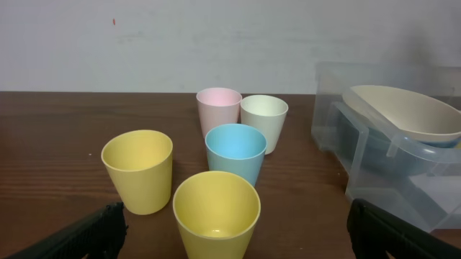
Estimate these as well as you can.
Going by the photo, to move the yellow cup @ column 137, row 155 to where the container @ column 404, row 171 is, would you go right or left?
right
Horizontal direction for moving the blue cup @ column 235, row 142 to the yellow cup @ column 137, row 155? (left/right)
left
